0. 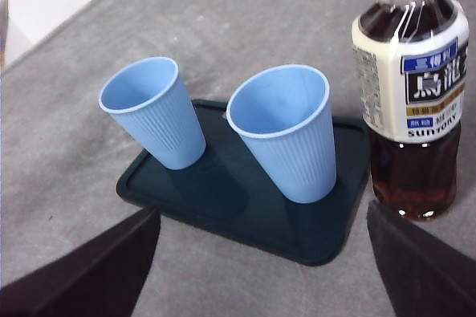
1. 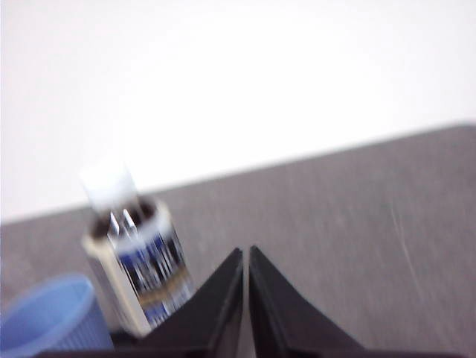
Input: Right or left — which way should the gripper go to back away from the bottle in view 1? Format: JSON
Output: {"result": "right"}
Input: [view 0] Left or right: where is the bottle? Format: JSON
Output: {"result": "right"}
